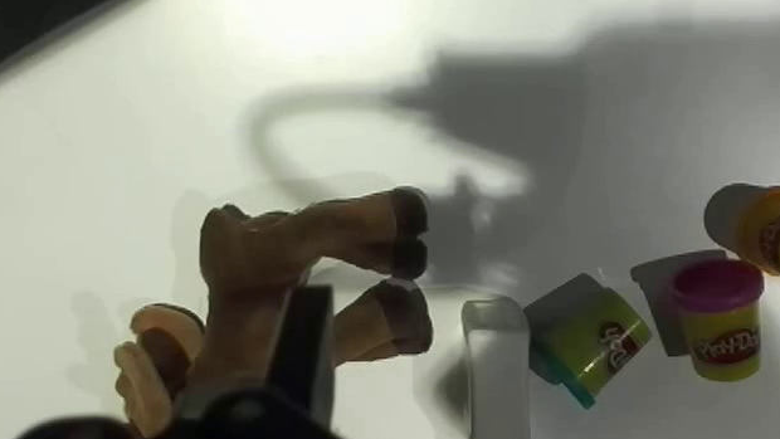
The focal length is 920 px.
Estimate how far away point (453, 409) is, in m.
0.559
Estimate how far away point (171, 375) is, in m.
0.513
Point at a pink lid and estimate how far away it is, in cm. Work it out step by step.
Pixel: (716, 284)
Edge pixels: (672, 286), (763, 286)
Size in pixels = 763 - 672 = 91 px
Real size ≈ 4.6 cm
Distance = focal length × real size / size in pixels = 920 × 4.6 / 91 = 46.5 cm
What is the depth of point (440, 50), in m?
0.511
